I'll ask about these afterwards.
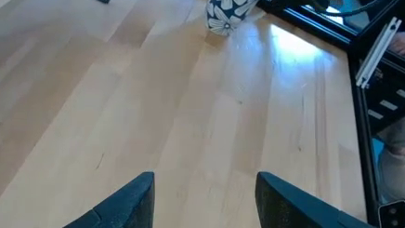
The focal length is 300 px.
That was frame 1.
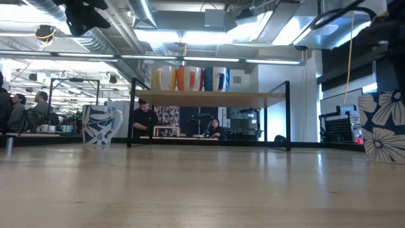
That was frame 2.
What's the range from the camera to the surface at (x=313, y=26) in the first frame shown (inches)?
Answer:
Roughly 29.1 inches.
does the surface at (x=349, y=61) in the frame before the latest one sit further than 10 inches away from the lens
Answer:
yes
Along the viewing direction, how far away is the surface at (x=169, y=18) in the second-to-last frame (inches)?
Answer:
Close to 22.3 inches.
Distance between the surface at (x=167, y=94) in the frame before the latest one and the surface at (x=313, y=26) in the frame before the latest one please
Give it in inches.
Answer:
approx 17.9 inches
